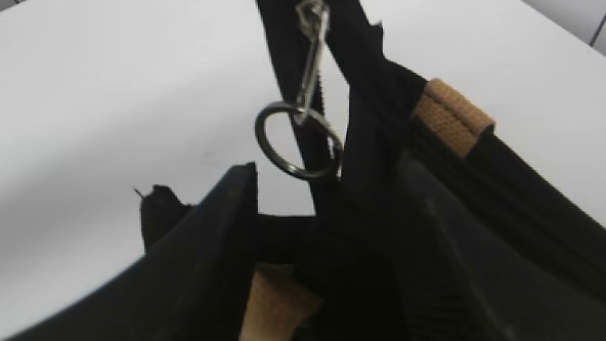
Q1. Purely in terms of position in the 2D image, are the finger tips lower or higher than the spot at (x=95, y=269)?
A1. higher

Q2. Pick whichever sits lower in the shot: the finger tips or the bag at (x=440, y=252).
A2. the bag at (x=440, y=252)

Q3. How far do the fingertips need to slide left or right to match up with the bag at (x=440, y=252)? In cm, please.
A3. 1.8 cm right

